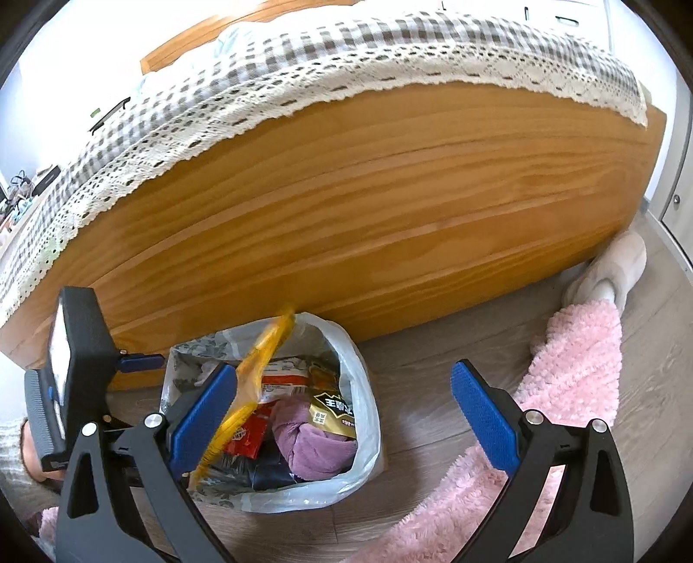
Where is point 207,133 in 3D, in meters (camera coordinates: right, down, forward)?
(-0.087, -0.097, 0.132)

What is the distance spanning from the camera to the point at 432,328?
16.84 inches

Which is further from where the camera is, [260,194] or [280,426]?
[280,426]

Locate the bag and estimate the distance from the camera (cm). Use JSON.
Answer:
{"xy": [363, 389], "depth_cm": 21.8}

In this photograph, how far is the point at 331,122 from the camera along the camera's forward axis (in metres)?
0.15

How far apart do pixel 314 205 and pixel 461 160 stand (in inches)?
4.94

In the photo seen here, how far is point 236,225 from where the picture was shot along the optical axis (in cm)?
19.8

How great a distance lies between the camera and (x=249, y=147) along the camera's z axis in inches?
5.97

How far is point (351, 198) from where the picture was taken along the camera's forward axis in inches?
7.92

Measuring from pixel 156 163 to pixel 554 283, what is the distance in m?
0.62

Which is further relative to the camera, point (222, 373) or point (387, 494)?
point (387, 494)

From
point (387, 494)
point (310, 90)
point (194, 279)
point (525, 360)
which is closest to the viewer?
point (310, 90)

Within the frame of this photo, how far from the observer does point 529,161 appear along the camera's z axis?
0.617 ft

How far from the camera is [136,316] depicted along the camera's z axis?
256 millimetres

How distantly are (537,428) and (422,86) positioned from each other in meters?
0.19

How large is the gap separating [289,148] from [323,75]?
5.6 cm

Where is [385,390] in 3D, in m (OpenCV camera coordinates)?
(0.063, 0.162, 0.392)

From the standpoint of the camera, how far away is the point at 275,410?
0.27m
